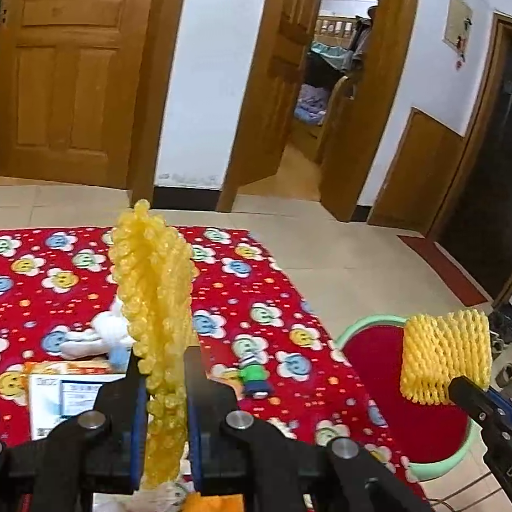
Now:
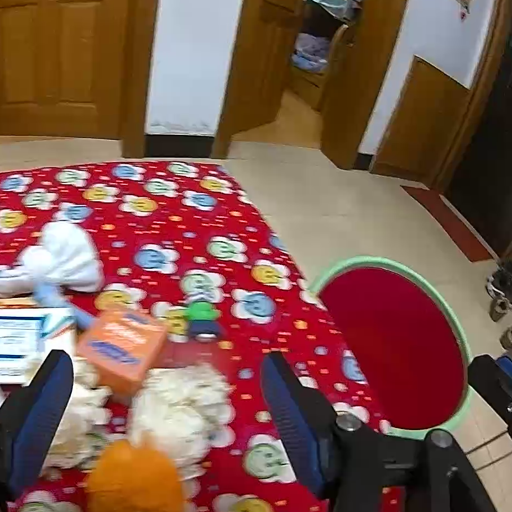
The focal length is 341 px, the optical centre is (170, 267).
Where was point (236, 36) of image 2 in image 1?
[246, 92]
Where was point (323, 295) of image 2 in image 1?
[346, 353]
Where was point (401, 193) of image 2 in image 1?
[398, 243]
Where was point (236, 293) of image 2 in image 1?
[278, 355]
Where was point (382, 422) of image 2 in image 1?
[402, 458]
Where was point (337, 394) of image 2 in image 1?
[366, 437]
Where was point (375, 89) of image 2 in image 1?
[374, 142]
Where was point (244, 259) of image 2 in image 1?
[281, 323]
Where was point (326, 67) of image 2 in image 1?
[325, 118]
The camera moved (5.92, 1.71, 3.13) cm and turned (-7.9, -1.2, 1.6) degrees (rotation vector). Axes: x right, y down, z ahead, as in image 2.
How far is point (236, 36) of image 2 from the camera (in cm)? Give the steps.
In image 1: (246, 92)
Lens distortion: too large to triangulate
Depth ≈ 122.9 cm
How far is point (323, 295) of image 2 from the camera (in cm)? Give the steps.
In image 1: (346, 353)
Lens distortion: too large to triangulate
Depth ≈ 37.5 cm
